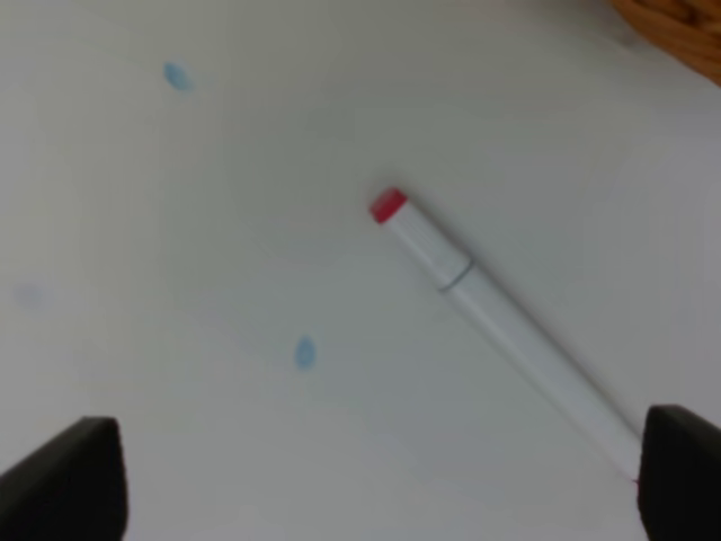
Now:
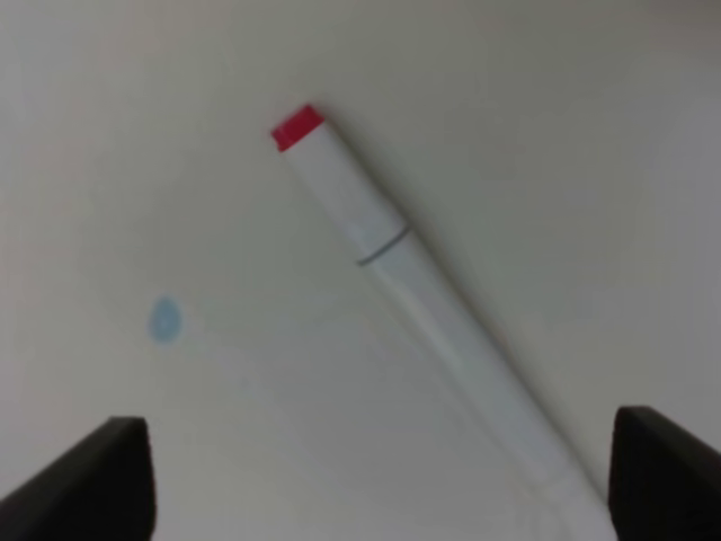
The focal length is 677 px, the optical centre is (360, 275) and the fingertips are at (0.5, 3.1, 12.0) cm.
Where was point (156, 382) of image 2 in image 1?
[297, 401]
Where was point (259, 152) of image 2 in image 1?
[360, 224]
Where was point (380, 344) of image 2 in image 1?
[463, 349]
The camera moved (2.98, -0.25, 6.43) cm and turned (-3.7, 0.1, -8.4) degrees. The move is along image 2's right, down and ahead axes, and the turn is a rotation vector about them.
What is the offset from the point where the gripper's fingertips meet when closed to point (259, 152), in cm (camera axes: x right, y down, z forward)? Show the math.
Same point in image 1: (360, 224)
Lens distortion: small
Without the rotation = (360, 224) rotated by (3.7, -0.1, 8.4) degrees = (370, 180)
Parallax in x = 370 - 259 = 111 px
Pixels from centre = 370 - 360 = 10 px
Depth = (focal length · move right - pixels from centre · move ahead) / parallax = (677 · 2.98 - 10 · 6.43) / 111 = (2017.46 - 64.3) / 111 = 1953.16 / 111 = 17.6 cm
Right of the camera = (x - centre x) · depth / focal length = (259 - 360) · 17.6 / 677 = -2.6 cm
Down from the camera = (y - centre y) · depth / focal length = (152 - 275) · 17.6 / 677 = -3.2 cm
Offset = (right, down, depth) - fingertips = (-2.6, -3.2, 17.6) - (0.5, 3.1, 12.0) = (-3.1, -6.3, 5.6) cm
Between the fingers? no
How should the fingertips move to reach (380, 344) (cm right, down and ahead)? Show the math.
Same point in image 1: (463, 349)
Lens distortion: small
Without the rotation = (463, 349) rotated by (3.7, -0.1, 8.4) degrees = (453, 319)
Parallax in x = 453 - 380 = 73 px
Pixels from centre = 453 - 360 = 93 px
Depth = (focal length · move right - pixels from centre · move ahead) / parallax = (677 · 2.98 - 93 · 6.43) / 73 = (2017.46 - 597.99) / 73 = 1419.47 / 73 = 19.4 cm
Right of the camera = (x - centre x) · depth / focal length = (380 - 360) · 19.4 / 677 = 0.6 cm
Down from the camera = (y - centre y) · depth / focal length = (344 - 275) · 19.4 / 677 = 2.0 cm
Offset = (right, down, depth) - fingertips = (0.6, 2.0, 19.4) - (0.5, 3.1, 12.0) = (0.1, -1.1, 7.4) cm
Between the fingers? no
